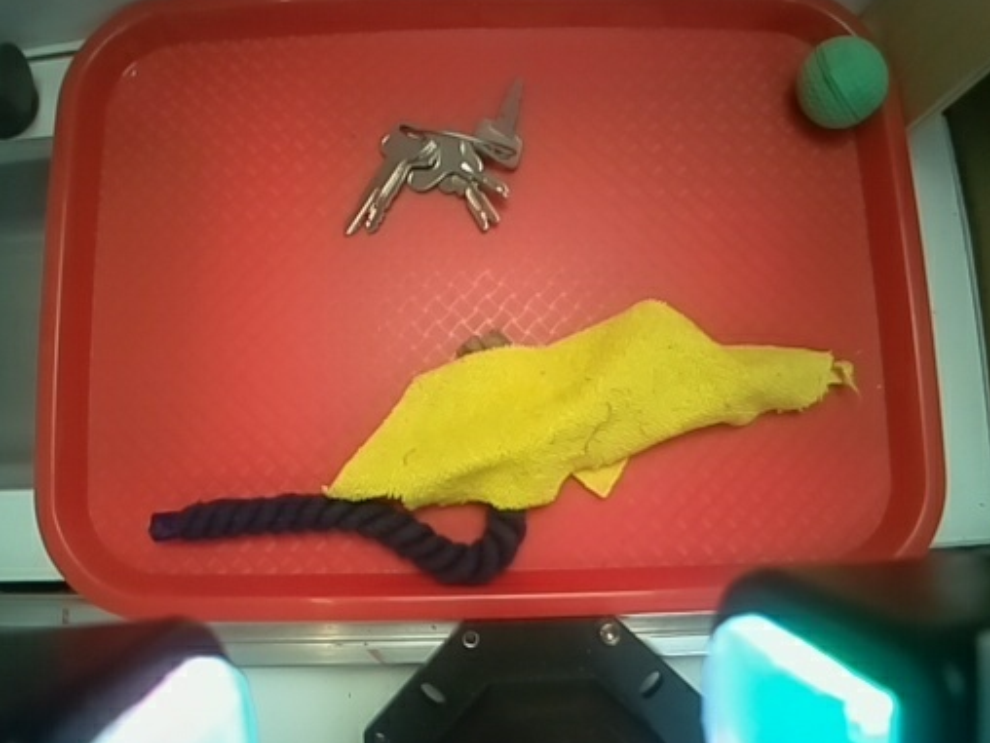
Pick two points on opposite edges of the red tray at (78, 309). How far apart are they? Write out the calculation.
True size ≈ 40.9 cm
Opposite edges: (41, 312), (924, 282)
Size in pixels = sqrt((924 - 41)^2 + (312 - 282)^2) = 884 px
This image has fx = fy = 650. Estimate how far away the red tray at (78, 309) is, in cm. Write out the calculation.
Distance from the camera = focal length * true size / size in pixels = 650 * 40.9 / 884 = 30.1 cm
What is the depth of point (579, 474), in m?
0.290
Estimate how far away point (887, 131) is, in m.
0.295
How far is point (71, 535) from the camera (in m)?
0.276
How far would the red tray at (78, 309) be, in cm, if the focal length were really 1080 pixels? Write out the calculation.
Distance from the camera = focal length * true size / size in pixels = 1080 * 40.9 / 884 = 50.0 cm
